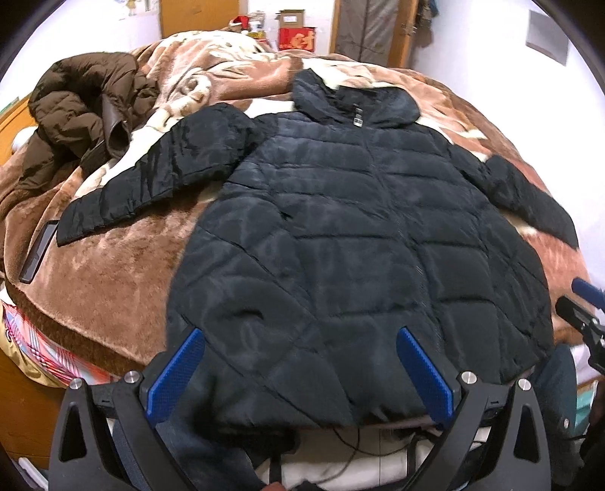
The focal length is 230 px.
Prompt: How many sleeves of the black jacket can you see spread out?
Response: Two sleeves.

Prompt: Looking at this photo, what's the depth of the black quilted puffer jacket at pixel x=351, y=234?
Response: Around 25 cm

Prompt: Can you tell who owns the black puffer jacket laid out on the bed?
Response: No, I can't tell from the photo who owns it.

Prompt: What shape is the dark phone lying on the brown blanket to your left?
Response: It is a thin, flat rectangle.

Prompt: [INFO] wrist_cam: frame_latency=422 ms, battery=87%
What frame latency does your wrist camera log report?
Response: The log reports a frame latency of 422 ms.

